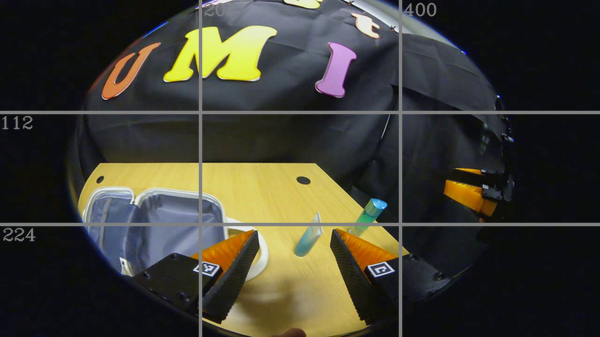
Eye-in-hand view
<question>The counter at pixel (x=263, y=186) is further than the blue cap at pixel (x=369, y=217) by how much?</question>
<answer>17.4 centimeters</answer>
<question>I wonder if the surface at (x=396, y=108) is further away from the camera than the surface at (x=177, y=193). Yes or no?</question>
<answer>yes</answer>
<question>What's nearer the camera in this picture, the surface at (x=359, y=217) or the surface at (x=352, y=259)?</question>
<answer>the surface at (x=352, y=259)</answer>
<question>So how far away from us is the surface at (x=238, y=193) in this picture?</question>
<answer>40.0 centimeters</answer>
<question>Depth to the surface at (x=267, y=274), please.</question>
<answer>20.5 centimeters</answer>
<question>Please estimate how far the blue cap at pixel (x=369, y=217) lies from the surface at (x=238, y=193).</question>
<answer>34.4 centimeters</answer>
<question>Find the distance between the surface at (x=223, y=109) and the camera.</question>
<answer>40.7 centimeters</answer>
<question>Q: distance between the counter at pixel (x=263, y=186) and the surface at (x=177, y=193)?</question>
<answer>26.3 centimeters</answer>
